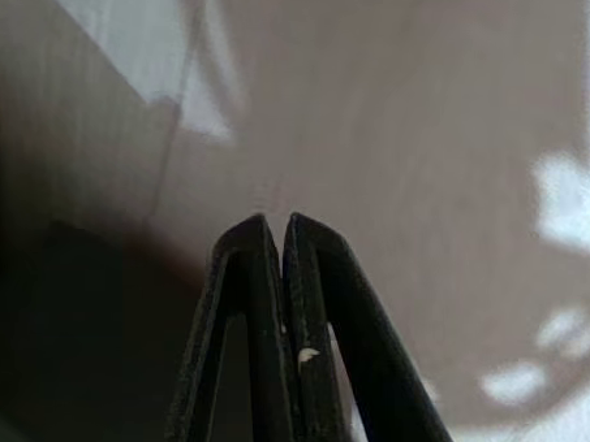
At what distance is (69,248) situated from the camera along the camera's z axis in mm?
343

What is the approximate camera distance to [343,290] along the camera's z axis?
11.5cm

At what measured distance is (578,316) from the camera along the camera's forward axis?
32.7 cm

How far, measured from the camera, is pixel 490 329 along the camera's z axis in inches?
13.48

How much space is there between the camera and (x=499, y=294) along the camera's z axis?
0.331m

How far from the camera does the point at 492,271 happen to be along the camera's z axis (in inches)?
12.78

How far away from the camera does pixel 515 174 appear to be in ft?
0.976

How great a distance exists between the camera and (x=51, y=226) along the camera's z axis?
1.174 ft

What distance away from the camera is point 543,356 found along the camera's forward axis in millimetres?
344
